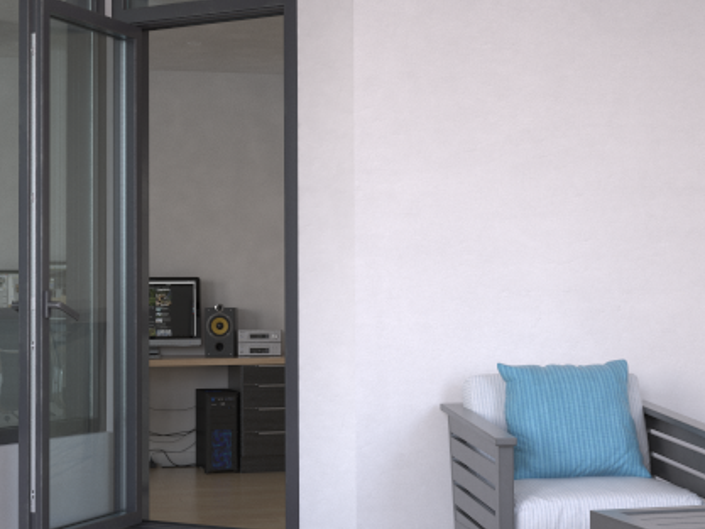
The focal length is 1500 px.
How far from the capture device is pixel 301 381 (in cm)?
567

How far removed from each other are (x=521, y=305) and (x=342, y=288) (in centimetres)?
70

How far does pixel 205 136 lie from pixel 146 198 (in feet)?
13.5

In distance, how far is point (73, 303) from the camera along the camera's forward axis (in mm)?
5659

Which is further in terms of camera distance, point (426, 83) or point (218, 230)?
point (218, 230)

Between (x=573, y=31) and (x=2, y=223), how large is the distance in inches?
91.0

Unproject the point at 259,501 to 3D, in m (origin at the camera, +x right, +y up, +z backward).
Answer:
(-0.52, -1.33, -8.44)

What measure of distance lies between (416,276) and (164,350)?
487 centimetres

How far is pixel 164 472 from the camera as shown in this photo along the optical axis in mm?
9846

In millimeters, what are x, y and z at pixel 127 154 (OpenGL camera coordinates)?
(-905, 443, -6038)

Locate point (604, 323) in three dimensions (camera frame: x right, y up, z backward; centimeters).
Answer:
(98, -23, -580)

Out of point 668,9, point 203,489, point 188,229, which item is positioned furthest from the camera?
point 188,229

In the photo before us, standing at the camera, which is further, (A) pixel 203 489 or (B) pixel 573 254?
(A) pixel 203 489

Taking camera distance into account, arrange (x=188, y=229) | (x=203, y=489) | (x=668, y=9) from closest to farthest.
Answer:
(x=668, y=9), (x=203, y=489), (x=188, y=229)

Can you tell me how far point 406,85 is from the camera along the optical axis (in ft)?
18.4

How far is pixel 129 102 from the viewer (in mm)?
6040

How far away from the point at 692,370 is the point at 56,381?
2.45 meters

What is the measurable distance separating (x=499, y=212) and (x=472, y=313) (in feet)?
1.32

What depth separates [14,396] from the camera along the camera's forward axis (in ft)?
18.8

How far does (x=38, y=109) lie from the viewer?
5.39 m

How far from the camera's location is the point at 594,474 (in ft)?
17.2

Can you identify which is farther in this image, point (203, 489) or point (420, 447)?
point (203, 489)

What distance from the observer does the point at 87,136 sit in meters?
5.76
